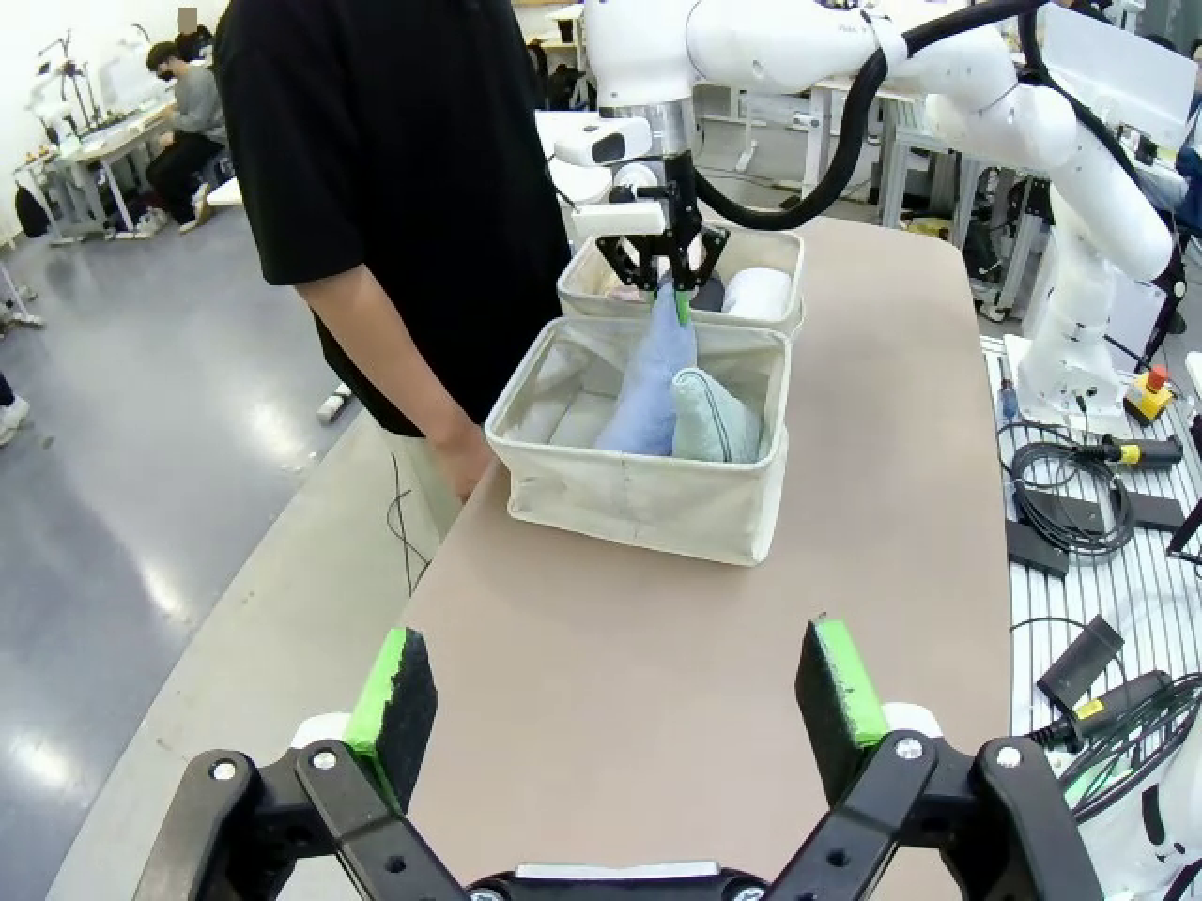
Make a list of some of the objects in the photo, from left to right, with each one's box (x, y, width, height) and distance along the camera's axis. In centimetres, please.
white fabric storage bin: [485, 317, 306, 248]; 79.4 cm
white fabric storage bin: [558, 221, 246, 119]; 86.5 cm
light green rolled towel: [672, 368, 91, 96]; 57.5 cm
white rolled towel: [723, 268, 70, 53]; 84.1 cm
black power adapter: [1037, 616, 86, 101]; 65.6 cm

